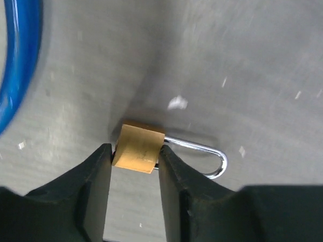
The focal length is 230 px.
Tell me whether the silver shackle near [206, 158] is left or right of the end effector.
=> Right, judging by the image.
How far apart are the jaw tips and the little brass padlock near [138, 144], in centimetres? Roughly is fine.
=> 1 cm, roughly.
